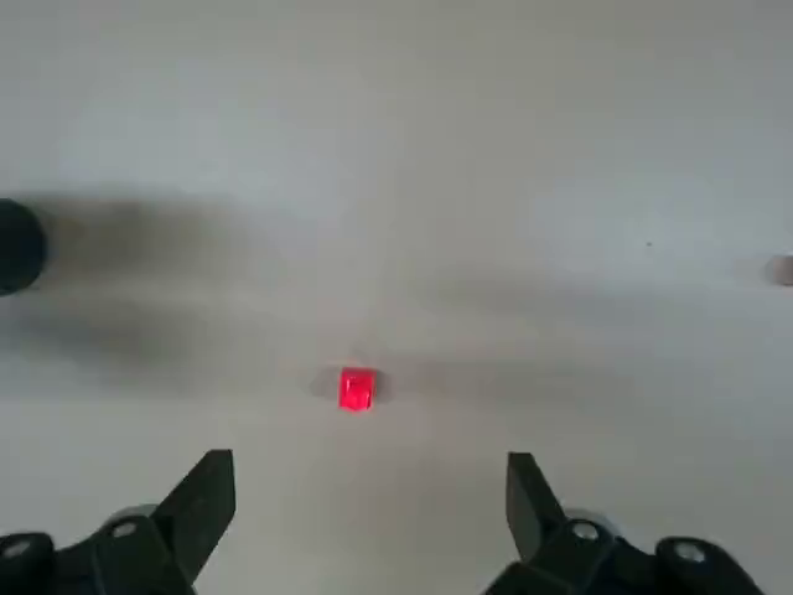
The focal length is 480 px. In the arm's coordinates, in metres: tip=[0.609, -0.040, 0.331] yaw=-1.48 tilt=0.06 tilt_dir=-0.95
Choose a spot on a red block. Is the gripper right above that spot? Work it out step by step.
Red block: pixel (356, 381)
Where the gripper would land: (378, 322)
Error right in the image: about -0.023 m
Error up in the image: about -0.054 m
Image right, in the arm's axes = (cos(yaw), sin(yaw)) = (cos(-1.48), sin(-1.48)) = (0.091, -0.996)
Image up, in the arm's axes = (-sin(yaw), cos(yaw)) = (0.996, 0.091)
Move = error right * image right + error up * image up = -0.023 * (0.091, -0.996) + (-0.054) * (0.996, 0.091) = (-0.056, 0.018) m
Goal = tip + move = (0.609, -0.040) + (-0.056, 0.018) = (0.553, -0.022) m
Distance to move = sqrt((-0.056)^2 + 0.018^2) = 0.059 m
Lined up (within 0.02 m)? 0.059 >= 0.02, so no
